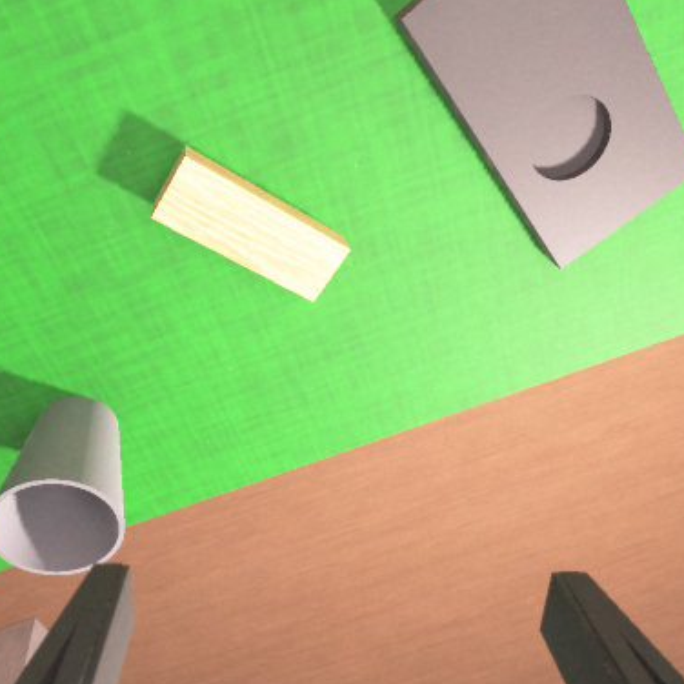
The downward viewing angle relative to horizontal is 56 deg.
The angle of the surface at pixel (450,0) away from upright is 90 deg.
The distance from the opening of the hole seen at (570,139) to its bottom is 0.7 cm.
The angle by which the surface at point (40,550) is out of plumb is 7 deg.
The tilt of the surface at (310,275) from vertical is 90 deg.
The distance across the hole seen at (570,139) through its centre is 4.8 cm.
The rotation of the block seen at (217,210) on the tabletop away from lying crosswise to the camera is 35 deg.
